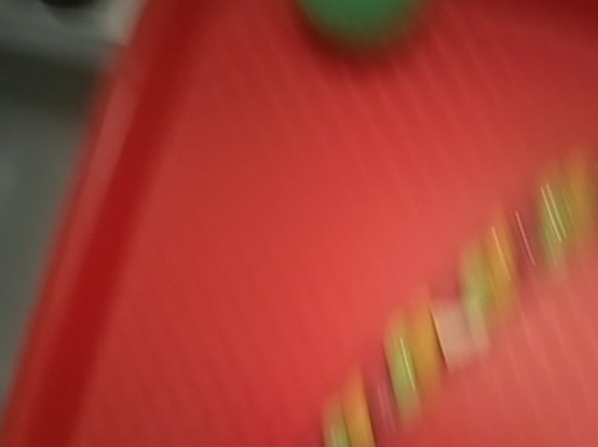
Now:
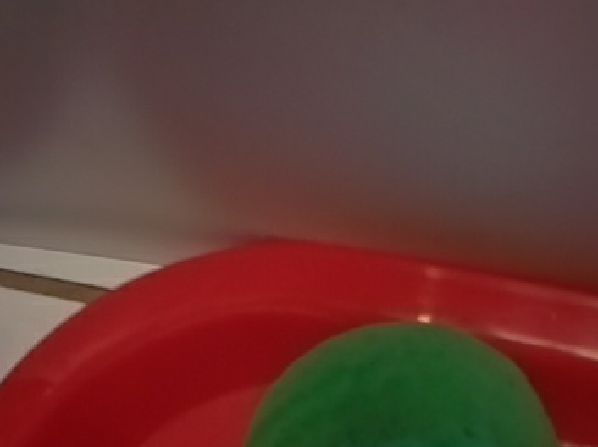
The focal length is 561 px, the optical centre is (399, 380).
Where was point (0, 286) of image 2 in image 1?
out of view
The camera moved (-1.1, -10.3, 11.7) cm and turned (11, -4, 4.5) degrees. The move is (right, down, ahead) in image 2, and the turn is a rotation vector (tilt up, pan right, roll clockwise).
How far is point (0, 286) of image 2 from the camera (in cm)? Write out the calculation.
Match in image 1: out of view, so can't triangulate
Depth ≈ 10.8 cm
